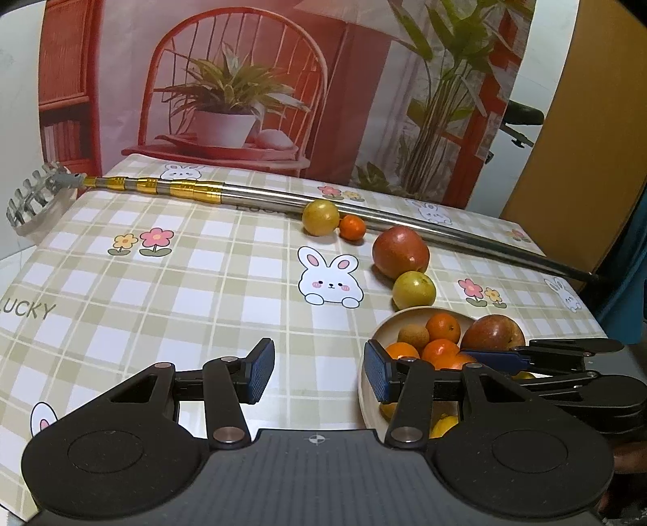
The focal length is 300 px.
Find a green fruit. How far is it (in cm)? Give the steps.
Position in the image: (414, 289)
Edges: (411, 270), (416, 306)
Size in the image = √((416 - 411)² + (306 - 270)²) = 36 px
True size ≈ 3.8 cm
Distance from the camera = focal length × true size / size in the image = 300 × 3.8 / 36 = 31.7 cm
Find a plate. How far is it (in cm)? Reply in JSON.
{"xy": [387, 331], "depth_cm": 26.5}
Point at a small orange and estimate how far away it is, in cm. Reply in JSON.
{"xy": [441, 325], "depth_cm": 26.9}
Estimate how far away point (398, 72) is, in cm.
57.3
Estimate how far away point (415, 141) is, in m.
0.70
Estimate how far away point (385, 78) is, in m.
0.58
